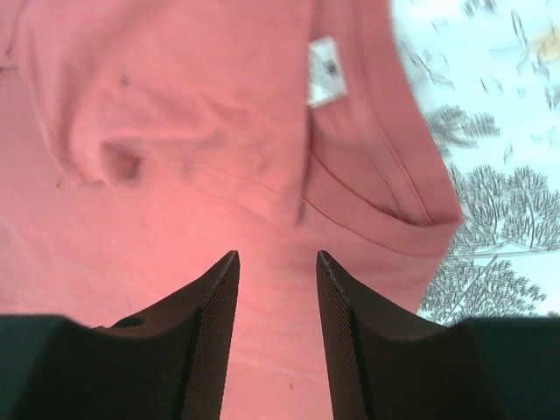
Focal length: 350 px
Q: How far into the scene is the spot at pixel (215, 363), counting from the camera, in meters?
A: About 0.094 meters.
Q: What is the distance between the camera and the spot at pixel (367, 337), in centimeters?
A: About 6.2 centimeters.
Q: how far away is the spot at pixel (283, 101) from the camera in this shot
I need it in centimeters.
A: About 17.3 centimeters.
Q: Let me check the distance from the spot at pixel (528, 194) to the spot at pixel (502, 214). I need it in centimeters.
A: About 1.4 centimeters.
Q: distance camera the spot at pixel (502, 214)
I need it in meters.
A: About 0.166 meters.
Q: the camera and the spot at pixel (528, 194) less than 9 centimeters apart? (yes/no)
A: No.
